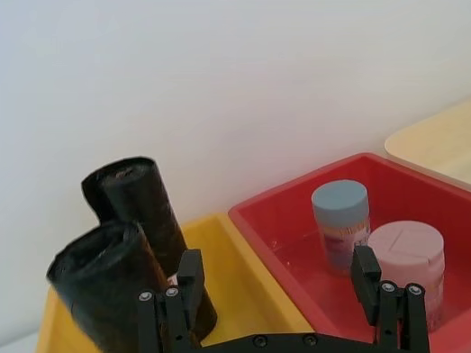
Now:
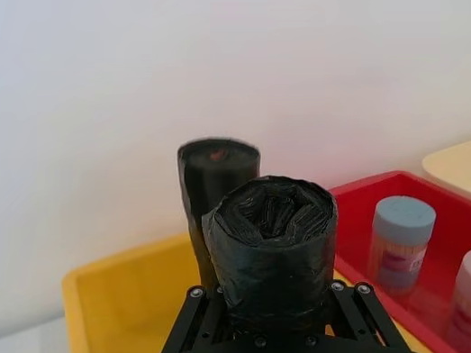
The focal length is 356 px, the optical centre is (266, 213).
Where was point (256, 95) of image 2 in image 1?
[193, 111]
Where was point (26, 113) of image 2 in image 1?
[1, 161]
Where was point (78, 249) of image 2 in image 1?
hidden
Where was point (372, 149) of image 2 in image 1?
[334, 136]
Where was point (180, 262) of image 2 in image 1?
hidden
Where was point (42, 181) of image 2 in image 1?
[27, 211]
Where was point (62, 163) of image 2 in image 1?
[39, 195]
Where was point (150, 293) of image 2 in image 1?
hidden
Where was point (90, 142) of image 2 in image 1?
[56, 175]
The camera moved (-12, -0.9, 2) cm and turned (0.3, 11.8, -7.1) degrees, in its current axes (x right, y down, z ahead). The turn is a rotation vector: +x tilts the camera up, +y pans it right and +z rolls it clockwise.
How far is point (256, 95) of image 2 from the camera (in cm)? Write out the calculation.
In image 1: (193, 111)
Lens distortion: small
Without the rotation = (193, 111) rotated by (-0.3, -11.8, 7.1) degrees = (127, 93)
Shift in x = 127 - 256 = -129 px
Pixels from centre = 127 - 266 = -139 px
Depth = (focal length · move right - pixels from centre · move ahead) / shift = (356 · (-12) - (-139) · 2) / (-129) = (-4272 - (-278)) / (-129) = -3994 / (-129) = 31.0 cm
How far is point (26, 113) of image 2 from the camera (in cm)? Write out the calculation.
In image 1: (1, 161)
Lens distortion: small
Without the rotation = (1, 161) rotated by (-0.3, -11.8, 7.1) degrees = (-124, 108)
Shift in x = -124 - 26 = -150 px
Pixels from centre = -124 - 266 = -390 px
Depth = (focal length · move right - pixels from centre · move ahead) / shift = (356 · (-12) - (-390) · 2) / (-150) = (-4272 - (-780)) / (-150) = -3492 / (-150) = 23.3 cm
